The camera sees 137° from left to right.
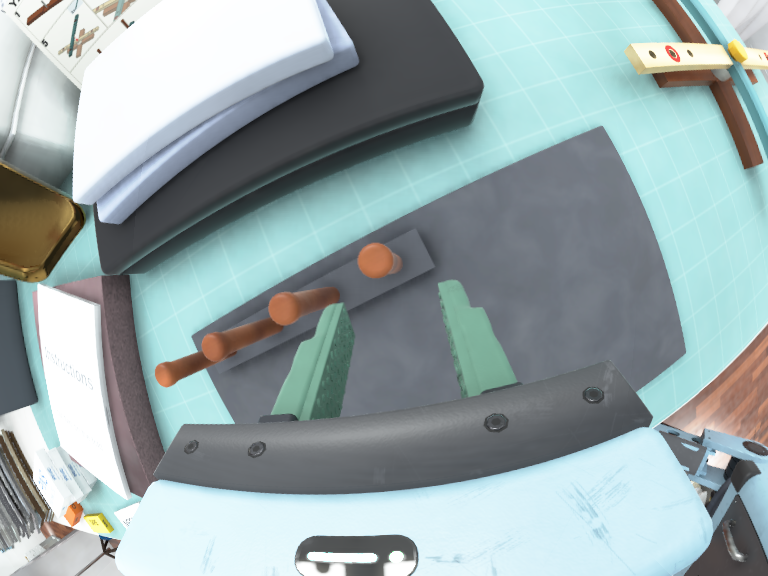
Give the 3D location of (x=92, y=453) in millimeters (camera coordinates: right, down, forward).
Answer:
(-445, 253, 298)

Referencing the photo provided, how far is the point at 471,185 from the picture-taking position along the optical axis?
0.880ft

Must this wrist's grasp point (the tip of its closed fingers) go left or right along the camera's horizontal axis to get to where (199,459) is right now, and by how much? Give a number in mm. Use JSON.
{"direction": "left", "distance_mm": 48}

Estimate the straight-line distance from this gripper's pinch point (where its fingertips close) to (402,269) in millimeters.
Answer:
116

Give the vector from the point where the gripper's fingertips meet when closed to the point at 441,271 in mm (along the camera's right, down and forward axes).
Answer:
(45, -25, 124)

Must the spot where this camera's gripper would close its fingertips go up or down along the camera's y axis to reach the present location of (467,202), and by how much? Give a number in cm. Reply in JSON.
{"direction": "up", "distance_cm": 8.6}

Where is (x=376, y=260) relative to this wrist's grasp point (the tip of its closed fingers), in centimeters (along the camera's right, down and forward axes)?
(-0.9, -2.5, 1.4)

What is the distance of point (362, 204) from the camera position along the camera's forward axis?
0.944ft

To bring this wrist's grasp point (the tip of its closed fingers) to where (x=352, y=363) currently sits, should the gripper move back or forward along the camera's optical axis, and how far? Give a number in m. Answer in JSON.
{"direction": "forward", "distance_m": 0.139}

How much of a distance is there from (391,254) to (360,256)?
0.64 inches

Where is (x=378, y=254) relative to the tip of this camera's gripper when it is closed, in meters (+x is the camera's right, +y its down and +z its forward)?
(-0.008, -0.028, 0.013)

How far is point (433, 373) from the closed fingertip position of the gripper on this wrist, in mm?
151

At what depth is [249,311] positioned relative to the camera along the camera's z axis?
30.2cm

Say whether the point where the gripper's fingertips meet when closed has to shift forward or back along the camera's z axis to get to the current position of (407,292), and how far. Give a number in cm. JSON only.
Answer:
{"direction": "forward", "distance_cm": 12.9}

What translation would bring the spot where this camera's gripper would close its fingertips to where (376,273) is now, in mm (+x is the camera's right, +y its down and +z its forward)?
(-9, -18, 14)

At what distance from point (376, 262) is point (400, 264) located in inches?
3.02

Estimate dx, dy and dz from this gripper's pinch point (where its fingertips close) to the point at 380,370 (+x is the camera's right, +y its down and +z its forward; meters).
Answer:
(-0.008, 0.065, 0.136)

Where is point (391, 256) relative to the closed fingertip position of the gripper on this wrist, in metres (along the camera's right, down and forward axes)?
(-0.001, -0.027, 0.015)

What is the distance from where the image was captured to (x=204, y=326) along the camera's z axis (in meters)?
0.317
